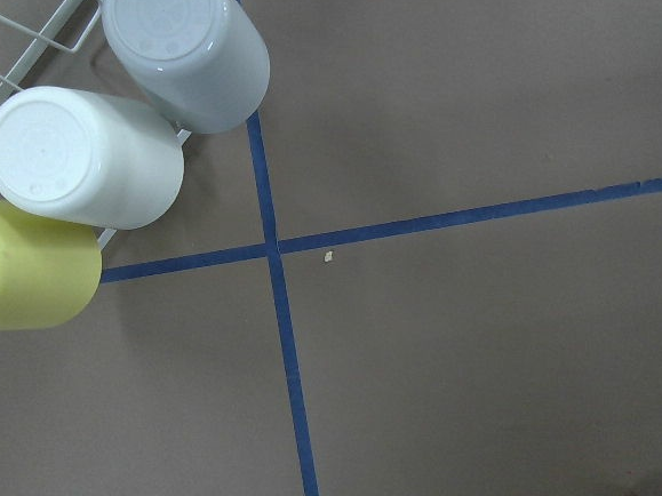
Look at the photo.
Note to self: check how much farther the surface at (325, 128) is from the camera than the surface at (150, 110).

The surface at (325, 128) sits 8.4 cm further back.

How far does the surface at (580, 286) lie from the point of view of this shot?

Around 37.5 cm.

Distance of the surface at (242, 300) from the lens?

Roughly 38.2 cm from the viewpoint.

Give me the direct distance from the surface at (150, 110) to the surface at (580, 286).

My estimate is 30.6 cm.

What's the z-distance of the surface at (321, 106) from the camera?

Maybe 38.4 cm.

